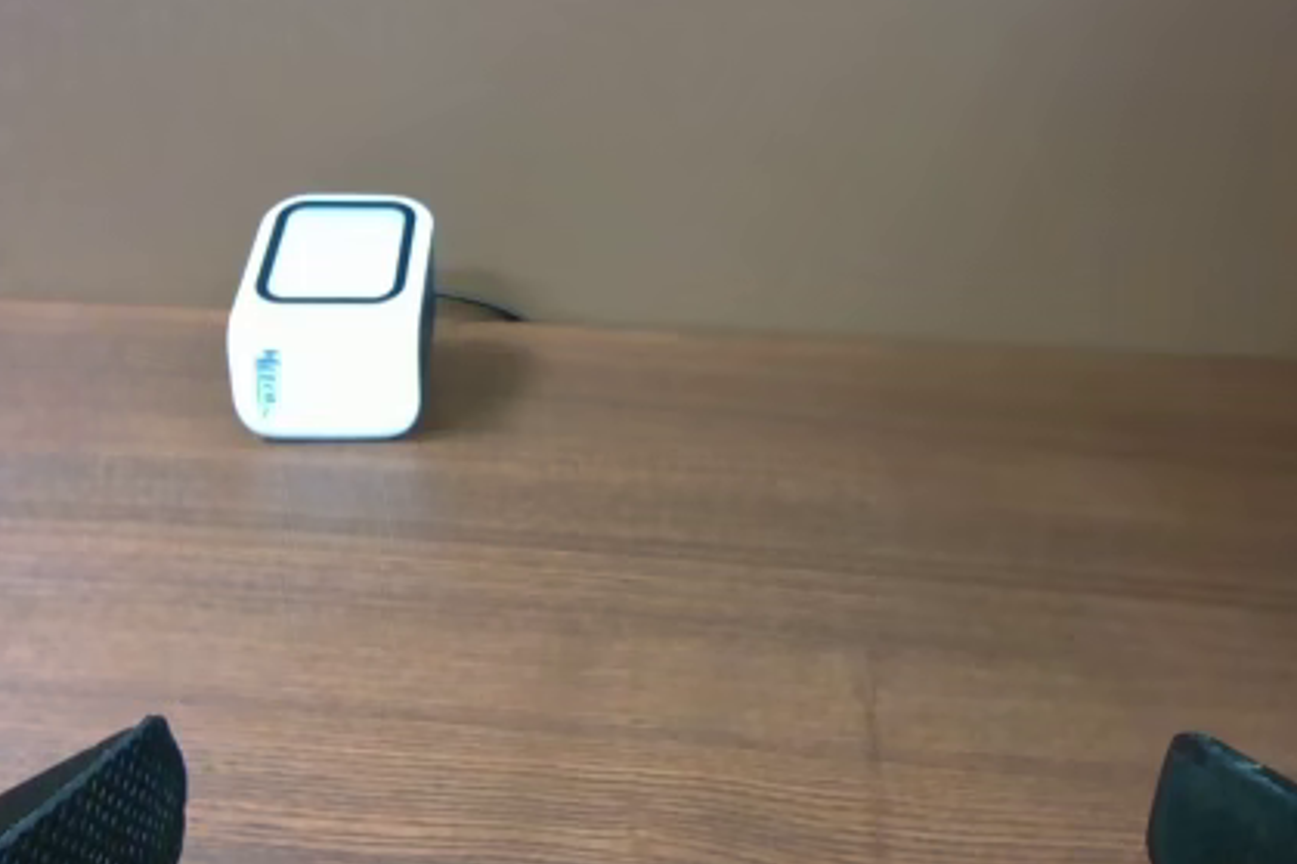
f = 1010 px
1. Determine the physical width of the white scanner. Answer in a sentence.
Measured across, the white scanner comes to 9 cm.
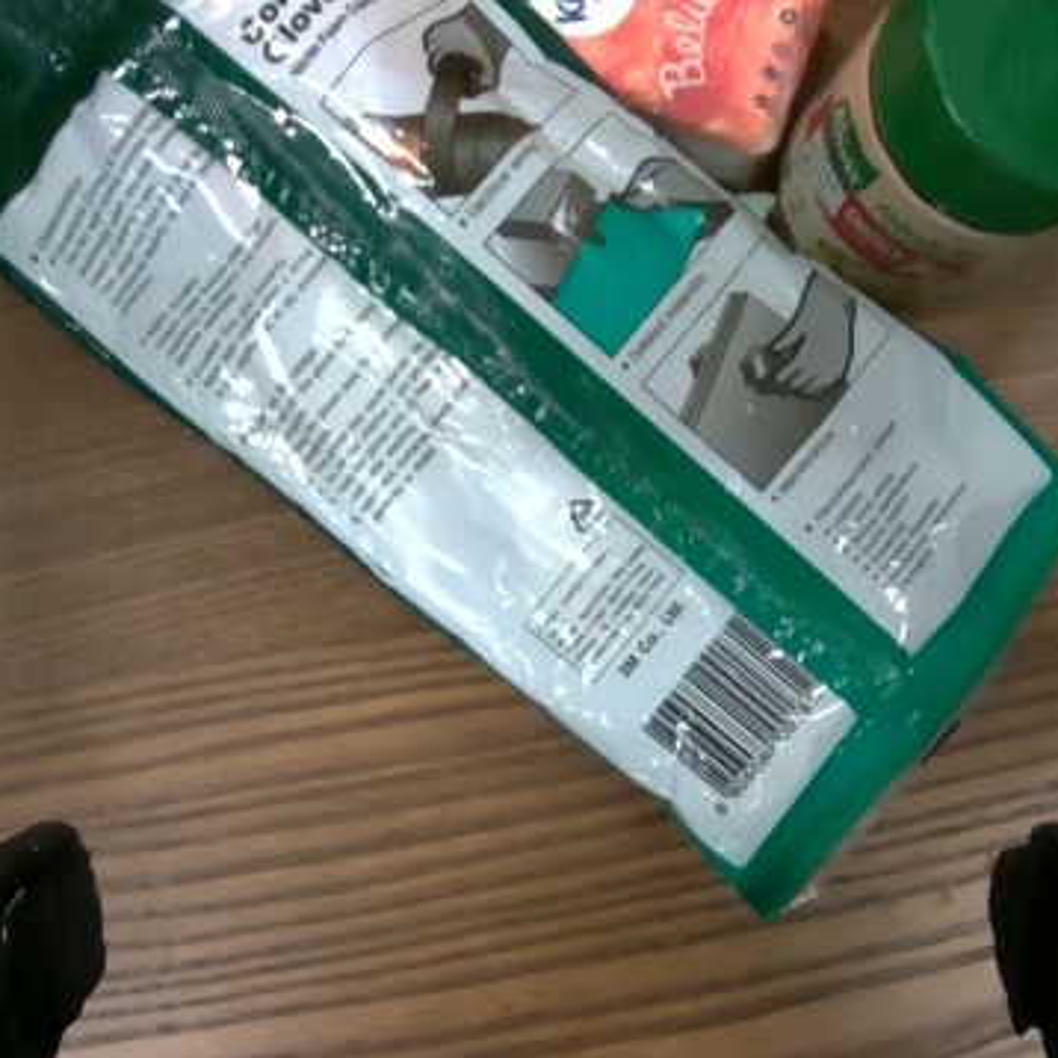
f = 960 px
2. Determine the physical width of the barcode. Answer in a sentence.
Measured across, the barcode comes to 4 cm.
